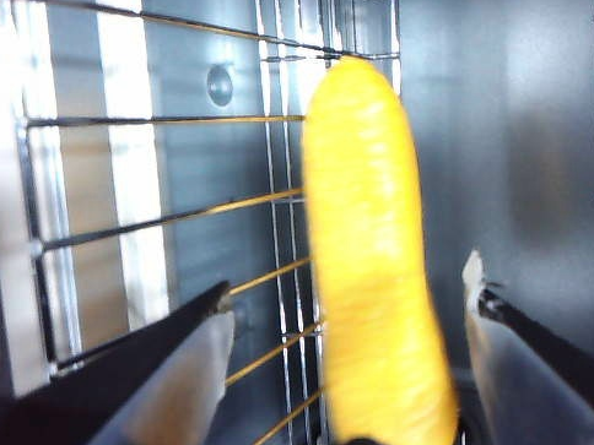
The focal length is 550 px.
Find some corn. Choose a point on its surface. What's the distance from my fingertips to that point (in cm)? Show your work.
Where the fingertips would meet: at (352, 296), depth: about 13.4 cm
Corn: at (374, 288), depth: about 12.8 cm
Ahead = object depth - fingertip depth = 12.8 - 13.4 = -0.6 cm
Right of the fingertips: about 0.5 cm
Down from the fingertips: about -0.3 cm
Total distance = sqrt(ahead^2 + right^2 + down^2) = sqrt((-0.6)^2 + 0.5^2 + (-0.3)^2) = 0.8 cm
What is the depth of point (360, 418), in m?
0.131
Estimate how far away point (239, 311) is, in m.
0.272
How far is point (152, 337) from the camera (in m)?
0.098
